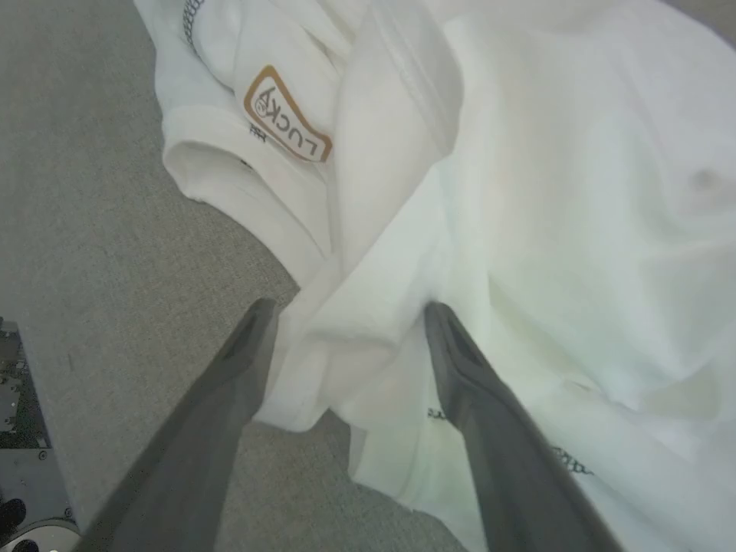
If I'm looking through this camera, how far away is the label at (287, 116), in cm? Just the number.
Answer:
16.3
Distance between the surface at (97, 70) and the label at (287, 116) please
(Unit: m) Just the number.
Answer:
0.108
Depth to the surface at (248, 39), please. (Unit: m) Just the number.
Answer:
0.160
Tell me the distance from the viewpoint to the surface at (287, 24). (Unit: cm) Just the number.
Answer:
16.1
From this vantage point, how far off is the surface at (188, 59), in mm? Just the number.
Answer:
171
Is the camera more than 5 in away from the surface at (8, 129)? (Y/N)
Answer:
Y
